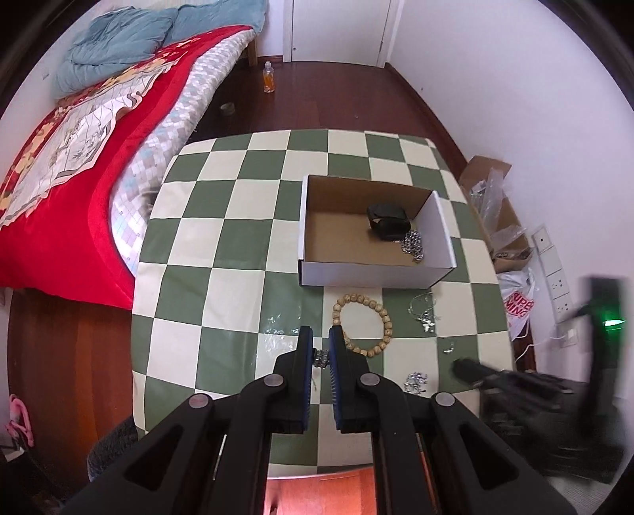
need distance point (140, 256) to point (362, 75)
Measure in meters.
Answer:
2.069 meters
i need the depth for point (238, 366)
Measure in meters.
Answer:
0.254 meters
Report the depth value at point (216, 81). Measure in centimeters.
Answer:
61.1 centimeters
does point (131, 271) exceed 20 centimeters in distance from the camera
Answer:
Yep
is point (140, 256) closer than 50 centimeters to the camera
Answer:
Yep
